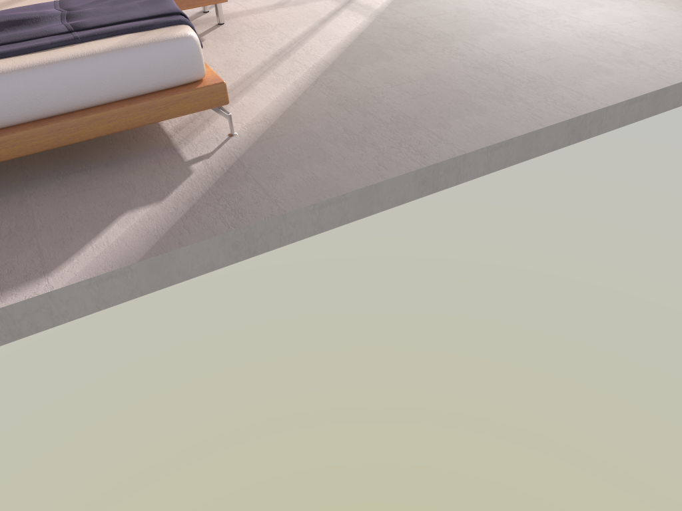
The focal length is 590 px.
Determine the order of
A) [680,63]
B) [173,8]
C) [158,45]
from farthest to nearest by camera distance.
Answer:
[680,63], [173,8], [158,45]

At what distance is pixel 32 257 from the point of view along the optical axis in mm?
2475

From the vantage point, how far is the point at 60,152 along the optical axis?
10.5ft

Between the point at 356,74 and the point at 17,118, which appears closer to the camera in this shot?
the point at 17,118

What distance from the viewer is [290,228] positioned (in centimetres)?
270

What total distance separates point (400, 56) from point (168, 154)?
184 cm

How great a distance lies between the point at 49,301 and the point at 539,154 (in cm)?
254

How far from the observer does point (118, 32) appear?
292 centimetres

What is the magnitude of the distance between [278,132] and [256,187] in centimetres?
57

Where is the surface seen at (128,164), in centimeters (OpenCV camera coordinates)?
(-110, -47, 306)

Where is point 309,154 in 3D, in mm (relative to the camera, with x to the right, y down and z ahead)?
(-164, -526, 3058)

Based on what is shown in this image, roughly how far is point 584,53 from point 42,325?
3635 millimetres

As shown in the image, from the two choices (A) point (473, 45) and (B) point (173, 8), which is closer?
(B) point (173, 8)

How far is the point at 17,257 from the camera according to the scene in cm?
248

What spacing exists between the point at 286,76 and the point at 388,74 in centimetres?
67

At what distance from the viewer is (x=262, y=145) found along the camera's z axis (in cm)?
316

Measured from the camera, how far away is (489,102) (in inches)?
135

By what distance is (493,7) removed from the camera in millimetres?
4835

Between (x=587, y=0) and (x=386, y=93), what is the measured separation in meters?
2.41

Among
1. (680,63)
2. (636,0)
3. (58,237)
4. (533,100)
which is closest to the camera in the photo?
(58,237)

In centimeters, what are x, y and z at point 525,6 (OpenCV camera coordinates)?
(150, -203, 481)

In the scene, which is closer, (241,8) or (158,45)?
(158,45)

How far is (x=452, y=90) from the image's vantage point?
11.8 feet
